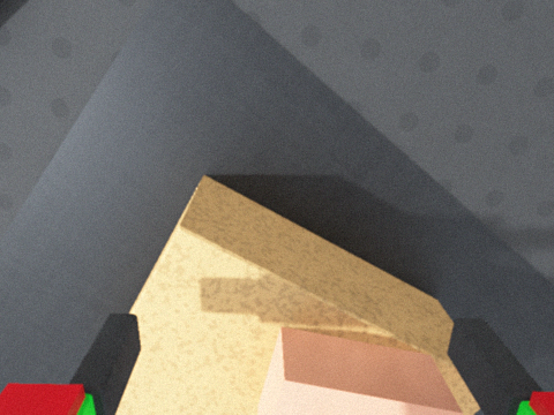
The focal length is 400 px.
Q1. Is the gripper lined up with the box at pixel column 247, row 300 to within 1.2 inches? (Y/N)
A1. Y

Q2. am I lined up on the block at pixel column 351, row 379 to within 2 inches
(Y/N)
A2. Y

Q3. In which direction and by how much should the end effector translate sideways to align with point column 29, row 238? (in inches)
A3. Probably 4.6 inches left.

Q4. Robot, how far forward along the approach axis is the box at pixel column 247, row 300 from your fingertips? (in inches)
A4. Around 0.8 inches to go.

